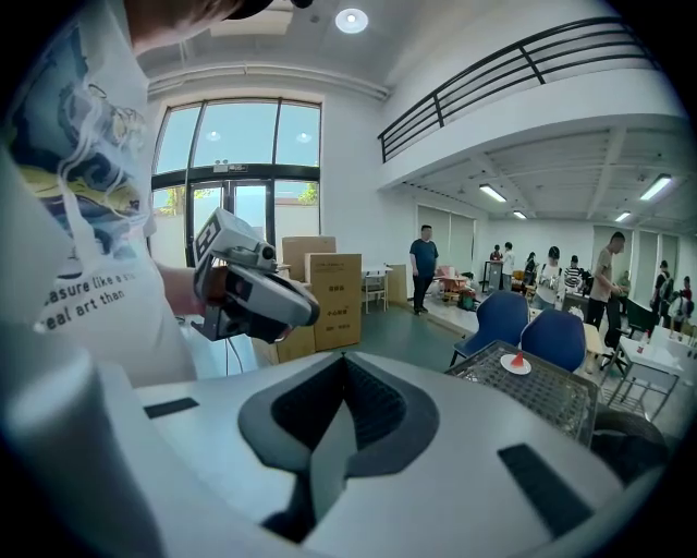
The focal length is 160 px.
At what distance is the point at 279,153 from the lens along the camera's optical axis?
8.609ft

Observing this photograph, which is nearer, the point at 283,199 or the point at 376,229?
the point at 283,199

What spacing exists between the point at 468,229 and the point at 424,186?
2739 millimetres

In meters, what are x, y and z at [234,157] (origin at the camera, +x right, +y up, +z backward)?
(-2.091, 2.191, -2.309)

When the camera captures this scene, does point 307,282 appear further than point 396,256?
No

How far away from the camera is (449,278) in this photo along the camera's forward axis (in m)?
3.547

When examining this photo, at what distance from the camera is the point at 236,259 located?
6.40 inches

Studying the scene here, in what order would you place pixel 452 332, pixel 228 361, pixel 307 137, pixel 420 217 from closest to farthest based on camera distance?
pixel 228 361 < pixel 452 332 < pixel 307 137 < pixel 420 217

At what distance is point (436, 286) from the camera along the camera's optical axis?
440.7cm

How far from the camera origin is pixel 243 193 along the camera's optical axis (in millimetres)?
2596

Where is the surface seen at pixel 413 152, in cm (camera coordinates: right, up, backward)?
(104.8, 195.7, -214.8)

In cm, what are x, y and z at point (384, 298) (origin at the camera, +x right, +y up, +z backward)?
(70.5, -42.5, -300.9)

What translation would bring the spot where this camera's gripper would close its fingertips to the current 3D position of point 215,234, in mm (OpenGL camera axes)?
(-139, 98, -44)

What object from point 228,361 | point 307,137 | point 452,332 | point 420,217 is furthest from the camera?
point 420,217

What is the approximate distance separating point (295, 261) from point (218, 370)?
1523 mm

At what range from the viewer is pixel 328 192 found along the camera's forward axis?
2937mm

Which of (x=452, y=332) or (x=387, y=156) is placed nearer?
(x=452, y=332)

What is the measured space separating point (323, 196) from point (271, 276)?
10.243ft

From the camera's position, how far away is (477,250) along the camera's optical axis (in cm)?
498.7

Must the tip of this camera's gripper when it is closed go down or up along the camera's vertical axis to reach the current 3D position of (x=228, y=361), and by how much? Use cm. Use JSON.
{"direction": "down", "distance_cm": 87.1}

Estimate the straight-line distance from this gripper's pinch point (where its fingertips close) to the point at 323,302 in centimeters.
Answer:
159.0

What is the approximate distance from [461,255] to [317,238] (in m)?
5.043

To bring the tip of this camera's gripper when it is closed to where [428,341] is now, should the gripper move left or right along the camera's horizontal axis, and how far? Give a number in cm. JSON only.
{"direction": "right", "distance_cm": 104.8}

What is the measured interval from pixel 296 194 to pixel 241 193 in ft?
3.495

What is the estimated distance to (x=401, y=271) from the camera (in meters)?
3.709

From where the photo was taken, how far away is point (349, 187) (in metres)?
3.043

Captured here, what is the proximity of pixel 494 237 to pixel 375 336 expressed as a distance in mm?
6194
